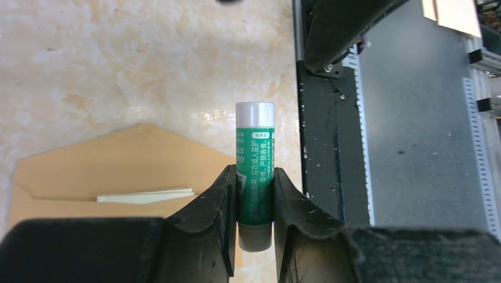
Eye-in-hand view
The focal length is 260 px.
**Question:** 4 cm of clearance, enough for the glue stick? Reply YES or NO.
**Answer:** YES.

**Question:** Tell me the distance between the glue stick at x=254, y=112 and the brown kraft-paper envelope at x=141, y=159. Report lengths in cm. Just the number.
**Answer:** 20

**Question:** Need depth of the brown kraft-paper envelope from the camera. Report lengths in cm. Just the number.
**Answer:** 28

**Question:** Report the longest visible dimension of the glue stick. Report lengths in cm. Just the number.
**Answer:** 7

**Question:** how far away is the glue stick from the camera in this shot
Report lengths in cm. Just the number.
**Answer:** 12

